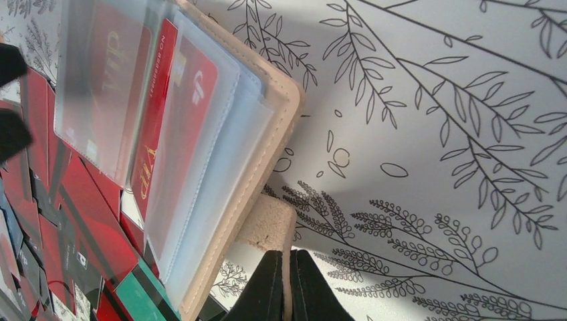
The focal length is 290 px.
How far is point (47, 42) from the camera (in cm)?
19.1
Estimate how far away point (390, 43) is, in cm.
7.8
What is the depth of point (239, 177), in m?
0.087
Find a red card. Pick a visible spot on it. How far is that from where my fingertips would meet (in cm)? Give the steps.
Where the fingertips would meet: at (290, 265), depth ≈ 9.5 cm
Red card: at (144, 160), depth ≈ 13.2 cm
Ahead = object depth - fingertip depth = 13.2 - 9.5 = 3.7 cm
Right of the fingertips ≈ -6.7 cm
Down from the fingertips ≈ -3.5 cm
Total distance = √(ahead² + right² + down²) = √(3.7² + (-6.7)² + (-3.5)²) = 8.4 cm
